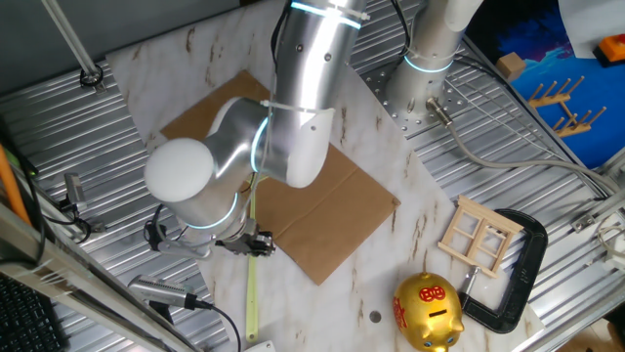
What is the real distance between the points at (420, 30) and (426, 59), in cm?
7.3
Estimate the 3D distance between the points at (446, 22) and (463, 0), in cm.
6.6
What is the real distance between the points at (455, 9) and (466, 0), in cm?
2.5
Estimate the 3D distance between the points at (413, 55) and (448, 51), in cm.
8.0
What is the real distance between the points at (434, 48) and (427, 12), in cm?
8.7
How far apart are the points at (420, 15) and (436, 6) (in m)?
0.068
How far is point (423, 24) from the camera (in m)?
0.985
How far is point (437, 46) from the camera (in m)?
1.005
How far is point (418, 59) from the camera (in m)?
1.056
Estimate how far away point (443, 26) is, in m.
0.954
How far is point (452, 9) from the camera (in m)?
0.895
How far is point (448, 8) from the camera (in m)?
0.898
